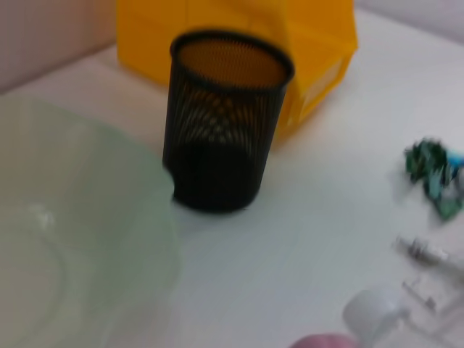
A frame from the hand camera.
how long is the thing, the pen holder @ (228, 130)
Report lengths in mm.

About 131 mm

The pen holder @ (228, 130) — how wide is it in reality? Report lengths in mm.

About 75 mm

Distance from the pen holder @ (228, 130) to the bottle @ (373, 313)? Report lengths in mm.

About 137 mm

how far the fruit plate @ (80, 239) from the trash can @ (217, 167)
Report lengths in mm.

About 102 mm

